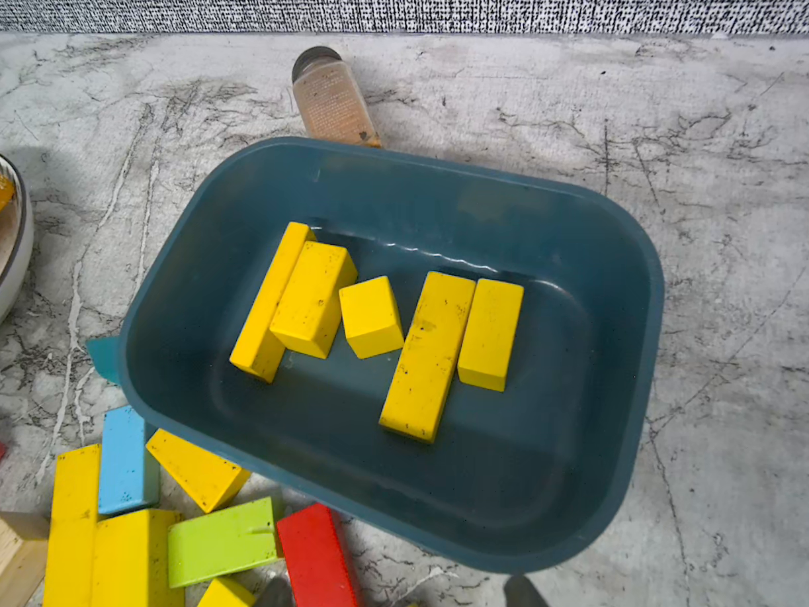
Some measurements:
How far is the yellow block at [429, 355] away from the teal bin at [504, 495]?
7.9 centimeters
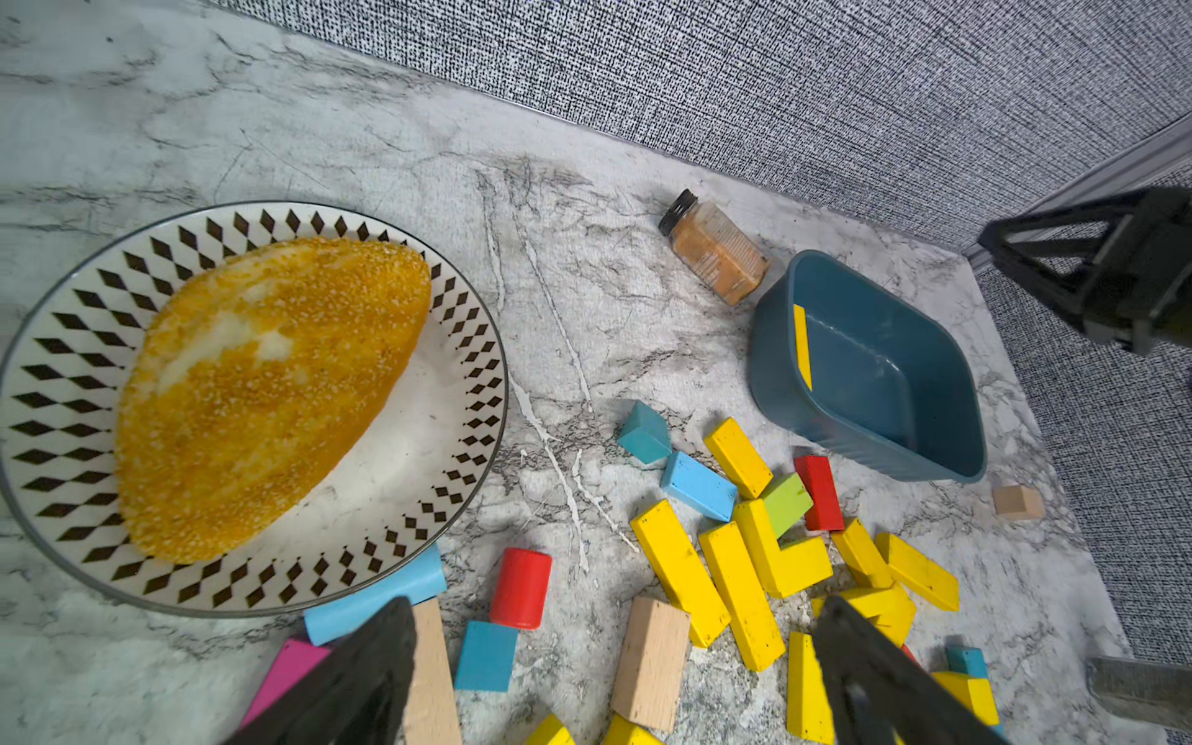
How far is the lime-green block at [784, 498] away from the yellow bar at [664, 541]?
11.7 centimeters
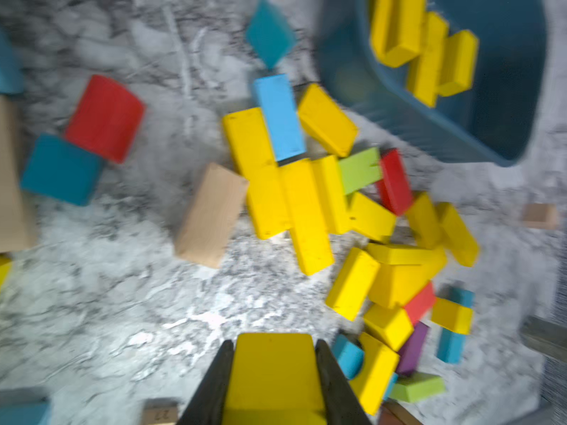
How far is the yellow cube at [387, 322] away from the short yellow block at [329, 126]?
17.9 centimeters
